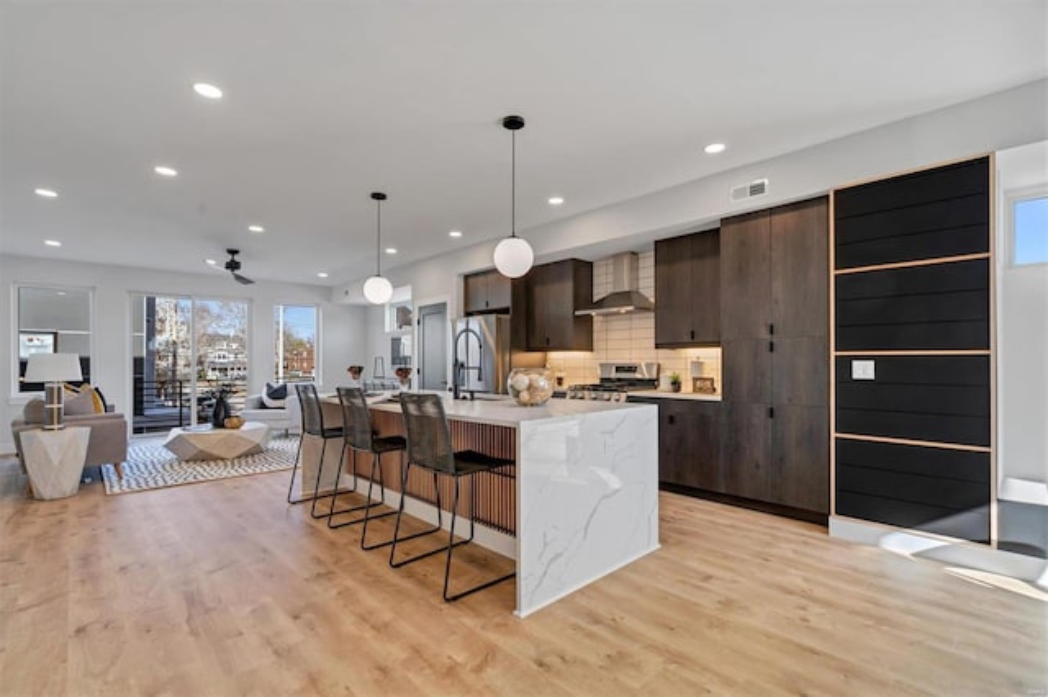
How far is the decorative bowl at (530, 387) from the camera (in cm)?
308.0
